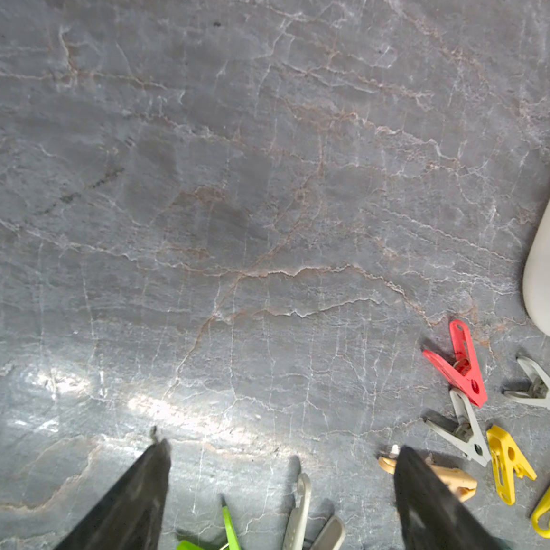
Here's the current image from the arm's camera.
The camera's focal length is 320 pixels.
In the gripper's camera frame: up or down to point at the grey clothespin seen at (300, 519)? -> Down
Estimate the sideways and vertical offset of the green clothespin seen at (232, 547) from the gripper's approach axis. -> Left by 2.4 cm / down by 10.3 cm
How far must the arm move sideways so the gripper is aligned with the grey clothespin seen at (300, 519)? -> Right by 1.2 cm
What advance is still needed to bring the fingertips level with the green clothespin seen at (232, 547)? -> 2.6 cm
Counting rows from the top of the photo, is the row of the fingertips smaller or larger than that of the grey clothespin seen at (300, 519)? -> Smaller
